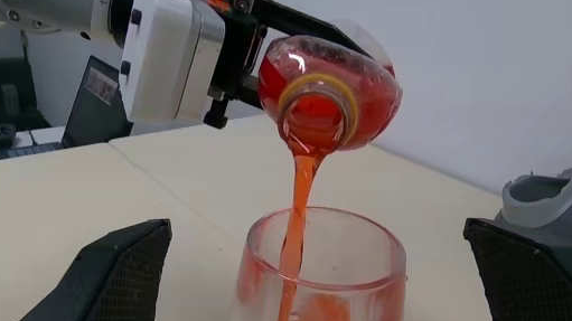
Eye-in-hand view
From the image, the width of the bottle is estimated at 2.4 in.
